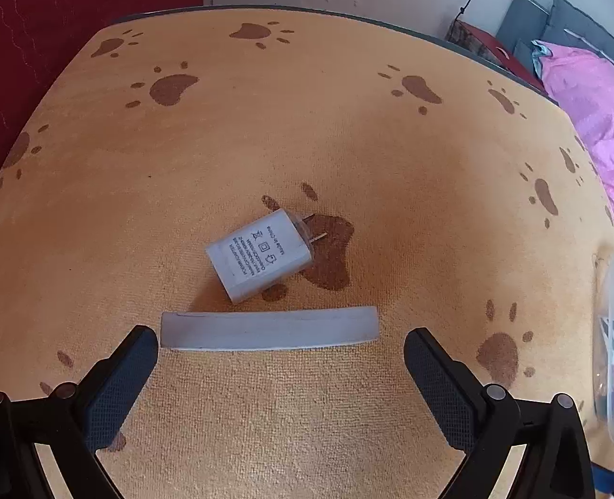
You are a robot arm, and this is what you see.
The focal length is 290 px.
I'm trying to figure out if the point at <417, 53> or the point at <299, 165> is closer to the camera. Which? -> The point at <299, 165>, by the look of it.
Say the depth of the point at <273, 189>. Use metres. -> Looks like 0.168 metres.
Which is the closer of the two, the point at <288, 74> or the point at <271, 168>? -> The point at <271, 168>, by the look of it.
